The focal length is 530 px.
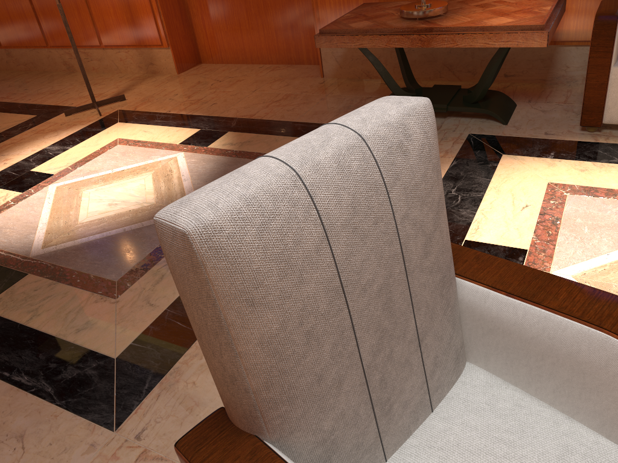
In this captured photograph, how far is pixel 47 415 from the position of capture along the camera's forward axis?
1.70 m

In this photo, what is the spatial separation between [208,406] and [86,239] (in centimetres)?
134

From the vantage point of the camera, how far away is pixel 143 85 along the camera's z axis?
15.9 ft

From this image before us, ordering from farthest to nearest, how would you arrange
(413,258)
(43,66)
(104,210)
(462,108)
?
(43,66) > (462,108) > (104,210) > (413,258)

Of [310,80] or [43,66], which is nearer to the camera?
[310,80]

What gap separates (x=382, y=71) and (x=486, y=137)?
2.43 ft

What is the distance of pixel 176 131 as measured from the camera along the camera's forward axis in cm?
373

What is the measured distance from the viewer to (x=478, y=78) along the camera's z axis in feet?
12.2

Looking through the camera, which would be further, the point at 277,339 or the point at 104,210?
the point at 104,210

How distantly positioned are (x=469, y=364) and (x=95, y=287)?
1655 mm

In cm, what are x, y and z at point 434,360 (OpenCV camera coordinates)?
(25, 30, 106)

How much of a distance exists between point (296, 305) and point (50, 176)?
3025mm

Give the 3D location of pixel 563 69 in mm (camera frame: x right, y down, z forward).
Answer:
(1643, -906, 3446)

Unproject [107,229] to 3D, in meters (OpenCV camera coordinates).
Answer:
(-1.00, 0.10, 2.67)

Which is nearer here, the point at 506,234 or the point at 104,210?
the point at 506,234

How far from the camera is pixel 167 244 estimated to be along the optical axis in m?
0.75

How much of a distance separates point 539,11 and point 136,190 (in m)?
2.37

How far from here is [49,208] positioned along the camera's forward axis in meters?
2.96

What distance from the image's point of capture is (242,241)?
28.7 inches

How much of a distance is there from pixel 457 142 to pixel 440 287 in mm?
2073

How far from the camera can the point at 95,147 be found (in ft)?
12.1

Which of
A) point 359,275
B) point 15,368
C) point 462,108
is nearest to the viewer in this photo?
point 359,275

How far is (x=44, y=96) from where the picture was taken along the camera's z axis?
498 cm
